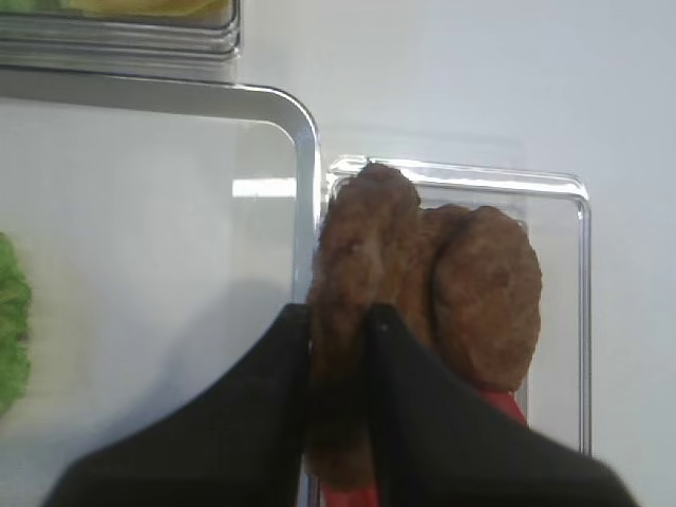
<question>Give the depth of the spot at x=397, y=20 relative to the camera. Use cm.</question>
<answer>Roughly 31.1 cm from the viewpoint.</answer>
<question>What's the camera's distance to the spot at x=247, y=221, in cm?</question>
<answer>About 28.3 cm.</answer>
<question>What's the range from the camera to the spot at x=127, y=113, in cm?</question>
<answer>Its depth is about 27.9 cm.</answer>
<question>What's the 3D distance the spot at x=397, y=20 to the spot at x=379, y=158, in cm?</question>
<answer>The distance is about 8.6 cm.</answer>
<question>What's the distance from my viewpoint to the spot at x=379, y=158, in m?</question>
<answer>The depth is 0.300 m.</answer>
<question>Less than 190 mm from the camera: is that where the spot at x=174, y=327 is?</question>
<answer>no</answer>
